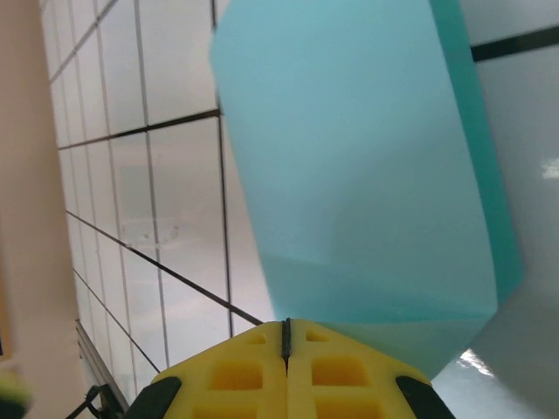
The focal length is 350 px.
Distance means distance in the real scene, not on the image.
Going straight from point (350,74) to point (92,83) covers 32.9 cm.
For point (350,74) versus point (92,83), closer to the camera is point (350,74).
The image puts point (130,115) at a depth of 26.6 cm.
